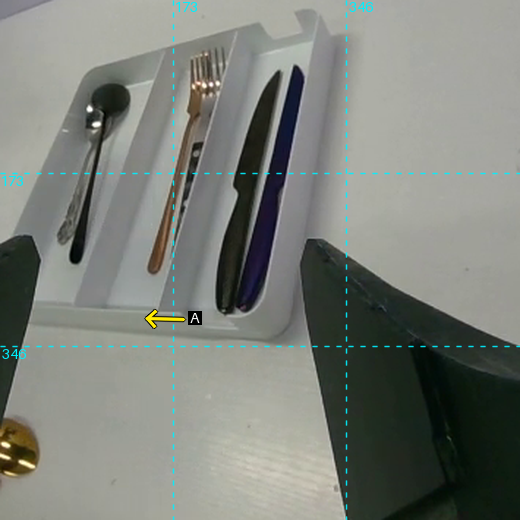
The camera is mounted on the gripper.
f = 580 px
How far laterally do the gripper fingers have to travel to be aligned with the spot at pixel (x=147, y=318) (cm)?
Left: 2.3 cm.

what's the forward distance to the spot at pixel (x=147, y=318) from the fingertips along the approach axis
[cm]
Approx. 9.8 cm.

